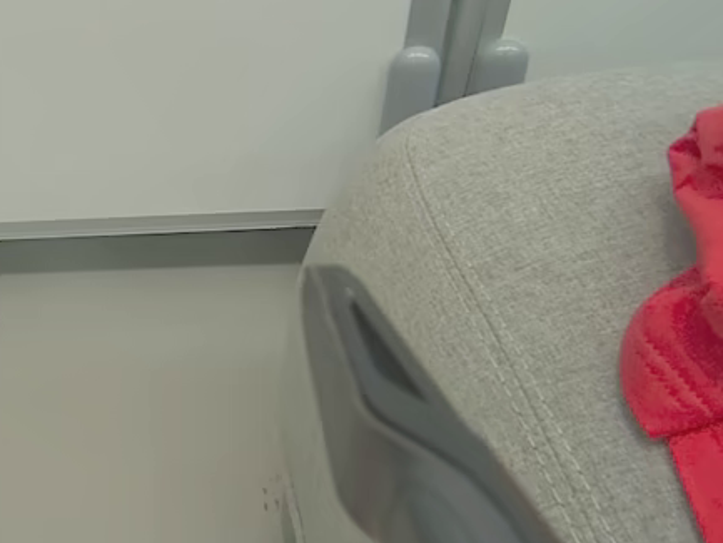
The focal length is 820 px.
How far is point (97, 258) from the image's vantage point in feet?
2.600

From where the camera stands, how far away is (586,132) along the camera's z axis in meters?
0.380

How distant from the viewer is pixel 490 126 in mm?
398

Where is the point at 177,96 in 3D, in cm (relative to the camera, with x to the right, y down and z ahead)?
(-14.6, -14.4, 65.8)

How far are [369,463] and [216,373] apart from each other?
2.074 feet

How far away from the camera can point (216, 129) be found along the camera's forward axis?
68.7cm

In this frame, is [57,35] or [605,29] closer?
[57,35]

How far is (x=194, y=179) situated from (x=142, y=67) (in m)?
0.120

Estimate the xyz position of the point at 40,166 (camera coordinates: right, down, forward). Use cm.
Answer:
(-27.1, -9.0, 66.8)

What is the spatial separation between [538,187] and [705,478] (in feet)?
0.444

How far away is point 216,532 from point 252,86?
347 mm

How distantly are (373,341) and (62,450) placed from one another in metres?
0.587

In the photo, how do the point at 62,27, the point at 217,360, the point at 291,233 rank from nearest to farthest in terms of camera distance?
the point at 62,27
the point at 217,360
the point at 291,233

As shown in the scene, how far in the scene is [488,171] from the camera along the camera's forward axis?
1.216ft

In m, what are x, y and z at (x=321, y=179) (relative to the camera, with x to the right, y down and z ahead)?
(-0.035, -0.081, 0.749)

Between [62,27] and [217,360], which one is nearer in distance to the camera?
[62,27]

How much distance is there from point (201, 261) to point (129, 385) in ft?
0.568

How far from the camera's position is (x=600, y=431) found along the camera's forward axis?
0.900 feet

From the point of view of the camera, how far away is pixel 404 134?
0.420 m

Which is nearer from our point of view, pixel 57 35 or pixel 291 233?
pixel 57 35

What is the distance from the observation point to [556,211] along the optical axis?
1.123 feet

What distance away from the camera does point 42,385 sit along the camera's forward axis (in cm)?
66.1

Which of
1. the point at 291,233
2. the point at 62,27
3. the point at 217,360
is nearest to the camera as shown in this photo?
the point at 62,27
